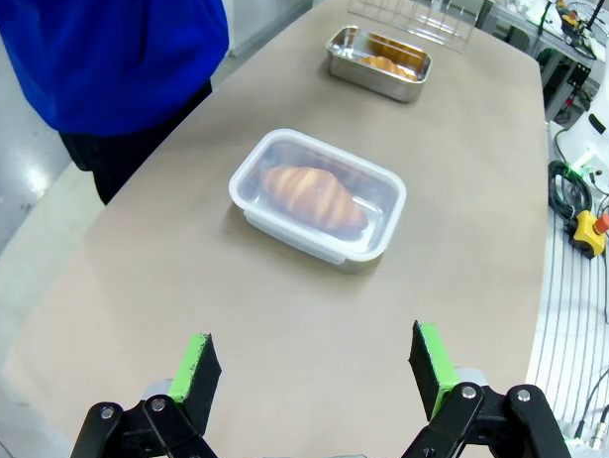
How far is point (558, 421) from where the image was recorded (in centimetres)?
45.5

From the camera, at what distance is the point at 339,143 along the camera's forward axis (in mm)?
530

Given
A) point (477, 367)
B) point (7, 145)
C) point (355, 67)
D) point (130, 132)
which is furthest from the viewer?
point (7, 145)

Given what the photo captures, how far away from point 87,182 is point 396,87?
153.9cm

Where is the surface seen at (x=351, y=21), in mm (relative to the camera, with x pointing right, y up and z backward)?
(108, 486, -742)

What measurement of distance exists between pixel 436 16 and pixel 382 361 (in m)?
0.904

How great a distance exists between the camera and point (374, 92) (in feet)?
1.978

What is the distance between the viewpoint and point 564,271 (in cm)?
61.9

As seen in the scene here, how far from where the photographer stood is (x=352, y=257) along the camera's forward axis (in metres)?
0.384

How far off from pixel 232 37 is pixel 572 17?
2052mm

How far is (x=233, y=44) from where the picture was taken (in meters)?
1.989

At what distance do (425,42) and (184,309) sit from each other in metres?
0.758

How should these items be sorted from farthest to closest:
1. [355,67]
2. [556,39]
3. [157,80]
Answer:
[556,39]
[355,67]
[157,80]

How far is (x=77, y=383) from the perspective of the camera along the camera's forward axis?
32.2cm

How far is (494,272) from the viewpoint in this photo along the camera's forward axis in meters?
0.445

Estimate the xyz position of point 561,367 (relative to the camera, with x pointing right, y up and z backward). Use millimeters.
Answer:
(481, -257, -514)

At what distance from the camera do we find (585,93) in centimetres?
184.1

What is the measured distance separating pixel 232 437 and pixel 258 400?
4.9 centimetres

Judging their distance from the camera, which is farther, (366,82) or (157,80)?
(366,82)

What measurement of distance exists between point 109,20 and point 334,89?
0.387m

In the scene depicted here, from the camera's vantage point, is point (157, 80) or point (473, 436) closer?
point (473, 436)

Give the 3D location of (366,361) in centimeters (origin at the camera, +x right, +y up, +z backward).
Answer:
(6.8, -14.5, -37.3)

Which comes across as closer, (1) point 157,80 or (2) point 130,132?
(1) point 157,80
